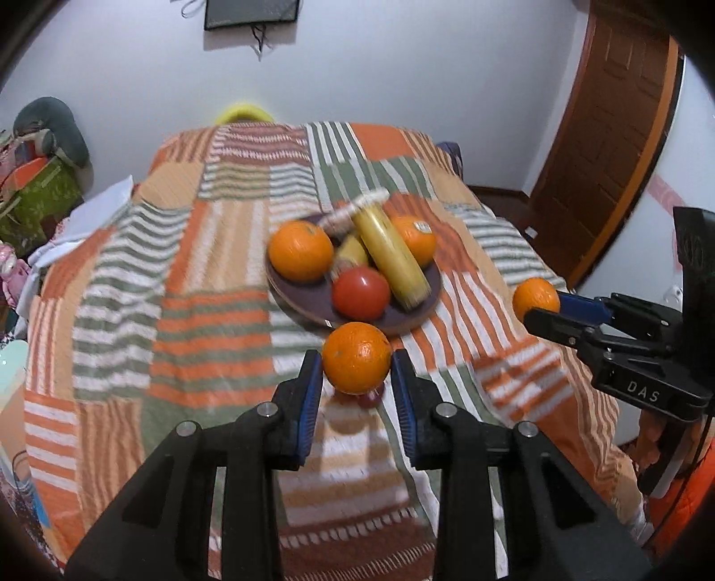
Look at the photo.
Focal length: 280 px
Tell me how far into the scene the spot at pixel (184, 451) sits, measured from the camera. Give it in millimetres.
51 millimetres
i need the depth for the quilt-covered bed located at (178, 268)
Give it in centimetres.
25.1 centimetres
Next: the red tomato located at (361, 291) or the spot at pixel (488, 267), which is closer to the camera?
the red tomato located at (361, 291)
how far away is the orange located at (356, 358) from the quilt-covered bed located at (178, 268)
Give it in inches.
9.5 inches
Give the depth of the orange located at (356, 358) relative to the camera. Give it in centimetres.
11.7 centimetres
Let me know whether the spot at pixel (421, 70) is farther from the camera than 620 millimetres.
yes
